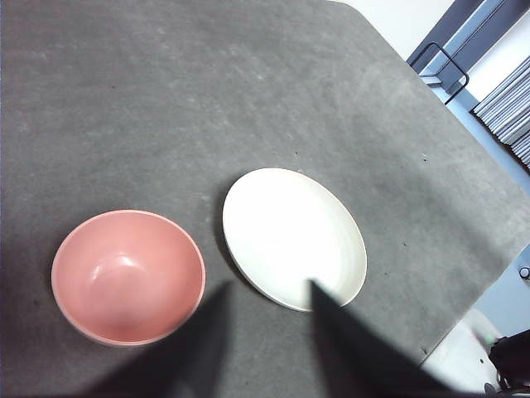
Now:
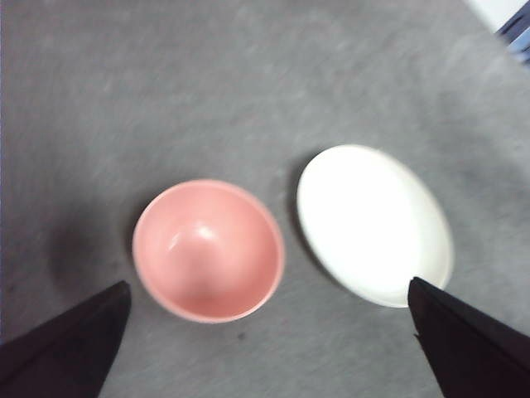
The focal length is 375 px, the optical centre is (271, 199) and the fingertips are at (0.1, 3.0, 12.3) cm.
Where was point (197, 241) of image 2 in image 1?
[121, 270]
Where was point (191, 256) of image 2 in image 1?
[115, 286]
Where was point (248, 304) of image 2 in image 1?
[174, 323]
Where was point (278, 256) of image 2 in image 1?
[204, 275]
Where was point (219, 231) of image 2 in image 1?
[143, 258]
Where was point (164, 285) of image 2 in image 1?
[85, 316]
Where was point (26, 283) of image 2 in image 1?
out of view
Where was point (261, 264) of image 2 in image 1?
[186, 284]
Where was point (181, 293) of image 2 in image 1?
[104, 322]
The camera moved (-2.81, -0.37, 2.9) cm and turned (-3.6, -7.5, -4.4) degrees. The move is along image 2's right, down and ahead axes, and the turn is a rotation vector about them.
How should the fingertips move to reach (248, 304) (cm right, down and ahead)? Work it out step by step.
Match in image 1: (174, 323)
Lens distortion: small
With the camera's turn undone = (174, 323) rotated by (3.6, 7.5, 4.4) degrees = (218, 289)
Parallax in x = 218 - 248 = -30 px
Pixels from centre = 218 - 271 = -53 px
Depth = (focal length × move right - pixels from centre × move ahead) / parallax = (375 × (-2.81) - (-53) × 2.9) / (-30) = (-1053.75 - (-153.7)) / (-30) = -900.05 / (-30) = 30.0 cm
Right of the camera = (x - centre x) × depth / focal length = (248 - 271) × 30.0 / 375 = -1.8 cm
Down from the camera = (y - centre y) × depth / focal length = (304 - 199) × 30.0 / 375 = 8.4 cm
From the fingertips = (right, down, depth) - fingertips = (-1.8, 8.4, 30.0) - (0.1, 3.0, 12.3) = (-1.9, 5.4, 17.7) cm
Is that point where the fingertips would close? no
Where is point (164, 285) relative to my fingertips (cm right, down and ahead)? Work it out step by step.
Match in image 1: (85, 316)
Lens distortion: small, but the shift is too small to rely on once the turn is undone
Estimated depth ≈ 30.4 cm
Right of the camera = (x - centre x) × depth / focal length = (164 - 271) × 30.4 / 375 = -8.7 cm
Down from the camera = (y - centre y) × depth / focal length = (285 - 199) × 30.4 / 375 = 7.0 cm
From the fingertips = (right, down, depth) - fingertips = (-8.7, 7.0, 30.4) - (0.1, 3.0, 12.3) = (-8.8, 4.0, 18.1) cm
Is that point where the fingertips would close? no
